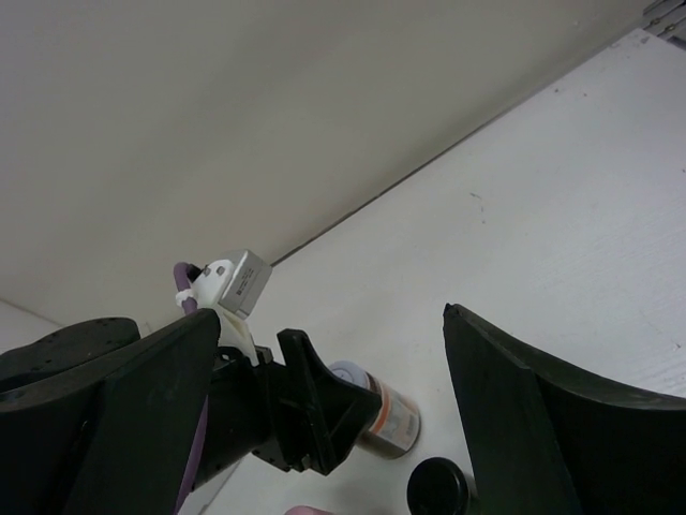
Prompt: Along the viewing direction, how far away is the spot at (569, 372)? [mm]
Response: 86 millimetres

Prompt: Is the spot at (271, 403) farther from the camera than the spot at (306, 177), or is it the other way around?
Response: the spot at (306, 177)

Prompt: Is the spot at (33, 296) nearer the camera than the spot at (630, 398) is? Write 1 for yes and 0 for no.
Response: 0

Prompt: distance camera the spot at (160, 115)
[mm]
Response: 585 millimetres

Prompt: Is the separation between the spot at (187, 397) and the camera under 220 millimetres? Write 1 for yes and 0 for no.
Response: 1

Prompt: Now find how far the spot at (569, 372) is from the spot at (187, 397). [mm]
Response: 97 millimetres

